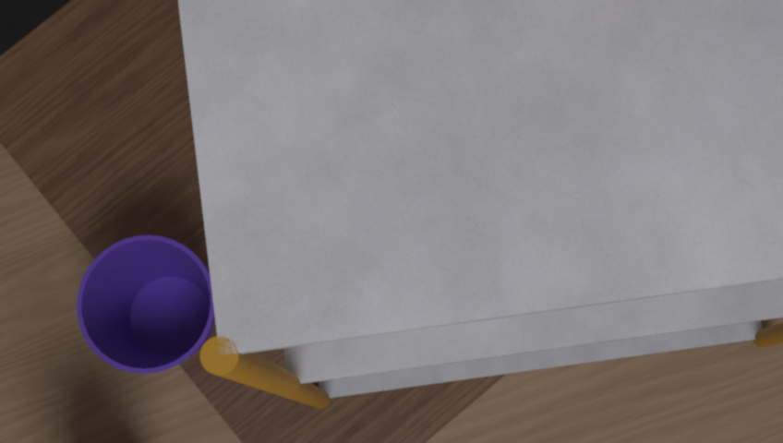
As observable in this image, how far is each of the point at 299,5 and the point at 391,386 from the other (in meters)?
0.513

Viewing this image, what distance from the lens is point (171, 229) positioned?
0.967 m

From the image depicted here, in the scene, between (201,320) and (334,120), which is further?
(201,320)

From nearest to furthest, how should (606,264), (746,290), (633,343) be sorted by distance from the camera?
1. (606,264)
2. (746,290)
3. (633,343)

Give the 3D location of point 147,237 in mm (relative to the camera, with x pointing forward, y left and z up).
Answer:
(874, 154, -10)

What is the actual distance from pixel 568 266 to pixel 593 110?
53mm

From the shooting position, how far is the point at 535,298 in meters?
0.448

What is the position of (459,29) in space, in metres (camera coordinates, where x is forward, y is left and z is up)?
(0.463, -0.023, 0.064)

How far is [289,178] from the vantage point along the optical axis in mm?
456

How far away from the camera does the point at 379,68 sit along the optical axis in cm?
46.1

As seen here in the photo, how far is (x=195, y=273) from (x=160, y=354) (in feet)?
0.240

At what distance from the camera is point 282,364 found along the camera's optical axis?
952 mm

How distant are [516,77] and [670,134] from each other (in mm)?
54

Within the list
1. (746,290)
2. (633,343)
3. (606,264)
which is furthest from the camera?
(633,343)

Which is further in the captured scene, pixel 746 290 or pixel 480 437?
pixel 480 437

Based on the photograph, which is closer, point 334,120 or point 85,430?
point 334,120

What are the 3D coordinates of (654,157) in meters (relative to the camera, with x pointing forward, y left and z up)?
(0.455, -0.086, 0.021)

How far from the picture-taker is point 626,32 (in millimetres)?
462

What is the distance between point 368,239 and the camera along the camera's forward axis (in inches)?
17.80

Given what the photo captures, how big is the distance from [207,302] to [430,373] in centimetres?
16.1

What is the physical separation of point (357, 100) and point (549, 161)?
6.7 centimetres

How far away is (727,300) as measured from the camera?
698mm

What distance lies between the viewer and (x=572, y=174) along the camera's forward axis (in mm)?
454
